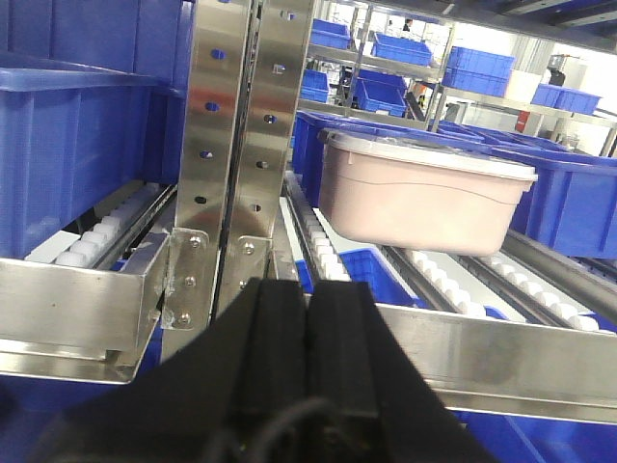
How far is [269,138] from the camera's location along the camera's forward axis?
18.44 inches

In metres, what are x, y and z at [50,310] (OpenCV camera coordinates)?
(-0.193, 0.078, 0.373)

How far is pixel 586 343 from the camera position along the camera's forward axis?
46.0cm

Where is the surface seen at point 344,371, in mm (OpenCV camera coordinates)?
(8, 27, 79)

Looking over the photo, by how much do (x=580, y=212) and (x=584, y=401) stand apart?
17.50 inches

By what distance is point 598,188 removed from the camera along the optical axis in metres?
0.82

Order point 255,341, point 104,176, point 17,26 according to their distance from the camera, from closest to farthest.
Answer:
point 255,341 < point 104,176 < point 17,26

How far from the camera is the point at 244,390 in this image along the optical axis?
74 mm

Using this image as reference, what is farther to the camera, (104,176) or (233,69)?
(104,176)

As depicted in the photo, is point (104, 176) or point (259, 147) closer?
point (259, 147)

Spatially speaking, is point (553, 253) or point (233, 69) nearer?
point (233, 69)

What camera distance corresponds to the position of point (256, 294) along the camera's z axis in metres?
0.10

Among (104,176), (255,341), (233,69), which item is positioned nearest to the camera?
(255,341)

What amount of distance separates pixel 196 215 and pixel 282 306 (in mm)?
402

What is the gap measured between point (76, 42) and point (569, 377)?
82.2cm

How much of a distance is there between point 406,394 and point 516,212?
907 mm

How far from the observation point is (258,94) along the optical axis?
451 millimetres

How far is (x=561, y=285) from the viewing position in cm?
75.1

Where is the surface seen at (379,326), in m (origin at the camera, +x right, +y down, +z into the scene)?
(0.016, 0.023, 0.094)

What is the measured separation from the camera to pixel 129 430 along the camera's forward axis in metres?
0.06

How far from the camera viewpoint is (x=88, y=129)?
20.48 inches

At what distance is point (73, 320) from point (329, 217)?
422mm
